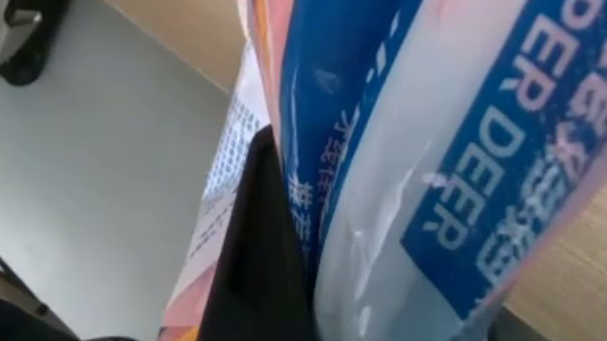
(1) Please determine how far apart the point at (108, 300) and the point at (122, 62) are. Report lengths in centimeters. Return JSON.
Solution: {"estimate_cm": 74.4}
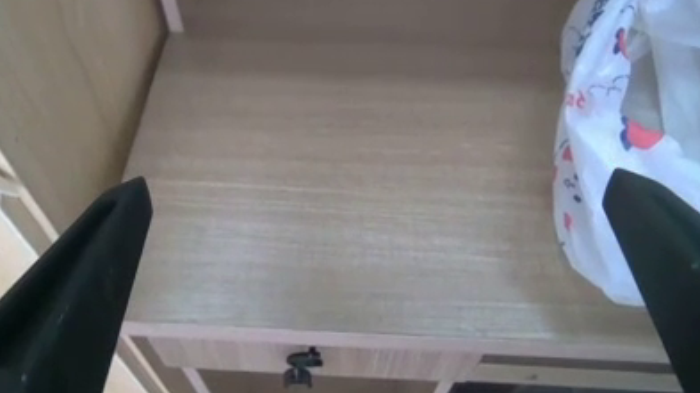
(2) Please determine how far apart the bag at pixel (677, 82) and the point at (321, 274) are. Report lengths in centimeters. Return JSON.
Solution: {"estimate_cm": 38.7}
